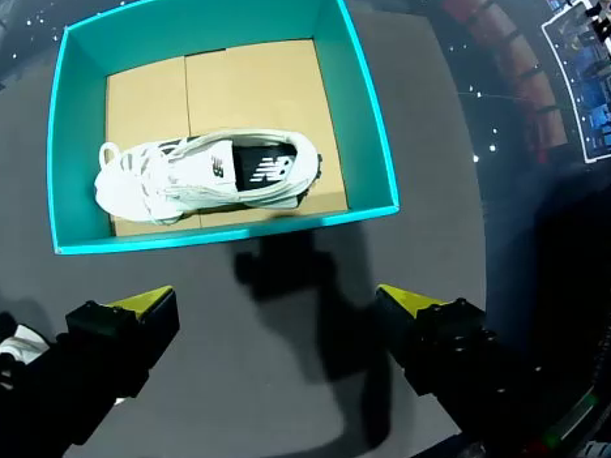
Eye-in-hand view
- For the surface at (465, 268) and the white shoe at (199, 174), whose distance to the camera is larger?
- Probably the surface at (465, 268).
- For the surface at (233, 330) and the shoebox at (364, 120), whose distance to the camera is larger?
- Probably the surface at (233, 330).
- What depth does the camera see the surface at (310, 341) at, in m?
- I'd estimate 0.401 m.
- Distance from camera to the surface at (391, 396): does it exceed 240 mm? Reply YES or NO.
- YES
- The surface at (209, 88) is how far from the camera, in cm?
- 35.3 cm, roughly.
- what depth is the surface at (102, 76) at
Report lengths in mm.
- Around 303 mm.
